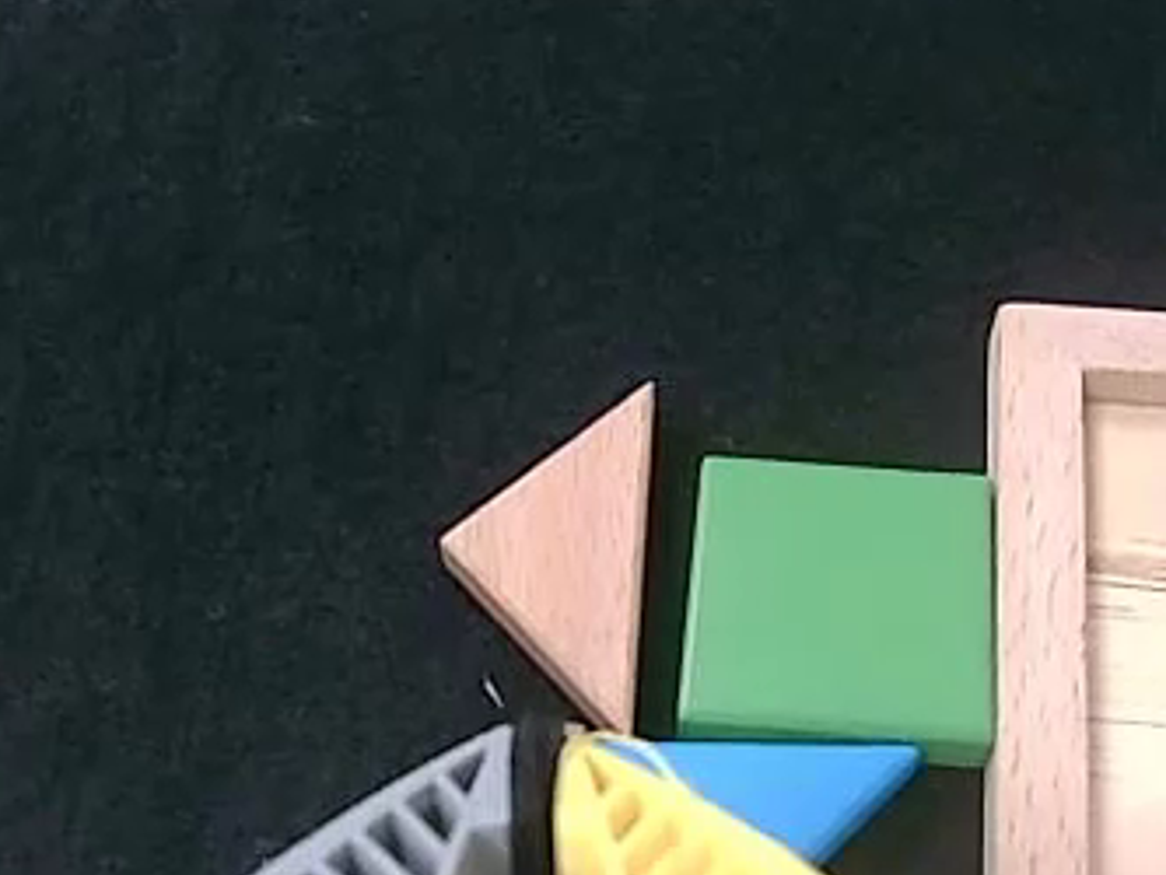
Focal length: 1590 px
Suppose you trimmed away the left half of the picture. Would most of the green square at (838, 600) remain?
yes

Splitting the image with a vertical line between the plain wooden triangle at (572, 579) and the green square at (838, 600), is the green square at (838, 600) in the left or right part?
right

